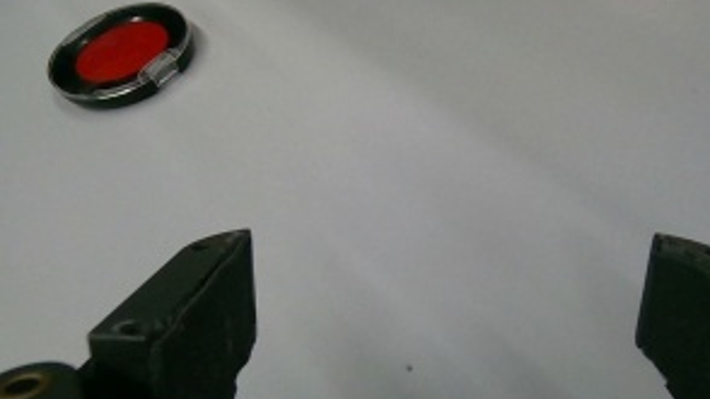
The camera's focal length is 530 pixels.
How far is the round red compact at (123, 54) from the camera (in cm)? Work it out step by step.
Real span ≈ 6.0 cm
Edges: (63, 95), (182, 16)
Apparent span = sqrt((182 - 63)^2 + (95 - 16)^2) = 143 px
Depth = focal length * real span / apparent span = 530 * 6.0 / 143 = 22.2 cm
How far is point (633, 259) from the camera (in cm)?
14.3
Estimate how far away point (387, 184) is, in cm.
17.1
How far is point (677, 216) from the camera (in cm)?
14.8
